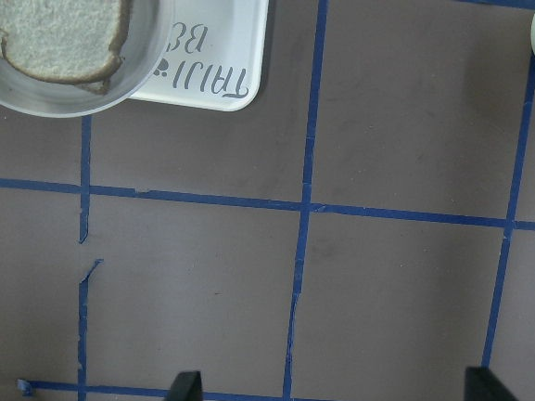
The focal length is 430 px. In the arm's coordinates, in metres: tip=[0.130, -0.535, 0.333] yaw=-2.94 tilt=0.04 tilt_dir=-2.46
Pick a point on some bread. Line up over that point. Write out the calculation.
Bread: at (57, 41)
Going straight down, the gripper lands at: (300, 245)
Gap right in the picture: about -0.196 m
Gap up in the picture: about 0.189 m
Picture right, in the arm's axes = (cos(yaw), sin(yaw)) = (cos(-2.94), sin(-2.94)) = (-0.980, -0.200)
Picture up, in the arm's axes = (-sin(yaw), cos(yaw)) = (0.200, -0.980)
Move = gap right * picture right + gap up * picture up = -0.196 * (-0.980, -0.200) + 0.189 * (0.200, -0.980) = (0.230, -0.146) m
Goal = tip + move = (0.130, -0.535) + (0.230, -0.146) = (0.360, -0.681) m
Distance to move = sqrt(0.230^2 + (-0.146)^2) = 0.272 m
Lined up to begin with (within 0.02 m)? 0.272 >= 0.02, so no
